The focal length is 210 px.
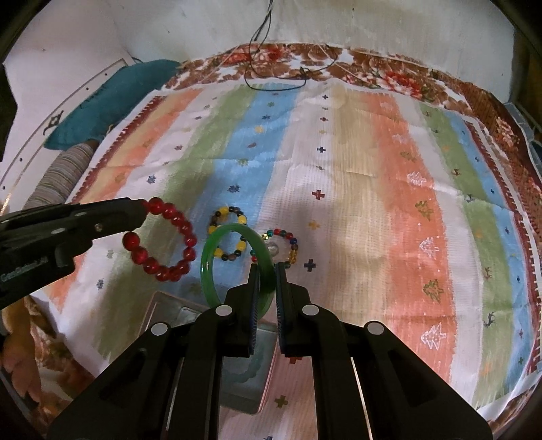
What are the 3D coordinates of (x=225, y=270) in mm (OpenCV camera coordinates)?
(-60, 66, 269)

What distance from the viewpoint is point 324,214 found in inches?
11.52

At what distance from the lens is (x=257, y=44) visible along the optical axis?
2.212 feet

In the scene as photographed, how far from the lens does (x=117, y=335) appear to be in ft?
0.692

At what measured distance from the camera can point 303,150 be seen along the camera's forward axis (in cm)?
37.0

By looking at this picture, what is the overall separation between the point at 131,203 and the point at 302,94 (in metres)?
0.550

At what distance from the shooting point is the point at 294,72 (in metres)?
0.592

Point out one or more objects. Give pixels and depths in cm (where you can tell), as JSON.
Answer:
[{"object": "striped cloth", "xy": [356, 203], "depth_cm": 29.6}, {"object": "smooth green bangle", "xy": [234, 267]}]

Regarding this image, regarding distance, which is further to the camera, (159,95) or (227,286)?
(159,95)

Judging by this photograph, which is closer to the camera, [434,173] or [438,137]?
[434,173]

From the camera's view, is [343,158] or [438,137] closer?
[343,158]

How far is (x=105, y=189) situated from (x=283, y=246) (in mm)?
453

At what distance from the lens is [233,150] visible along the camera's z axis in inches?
15.60

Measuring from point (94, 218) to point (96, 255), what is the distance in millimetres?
324

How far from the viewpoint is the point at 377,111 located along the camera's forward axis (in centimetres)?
43.7

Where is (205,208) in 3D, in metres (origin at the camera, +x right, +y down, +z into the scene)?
(-0.106, -0.021, 0.328)

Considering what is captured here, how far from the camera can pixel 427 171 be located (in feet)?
1.050
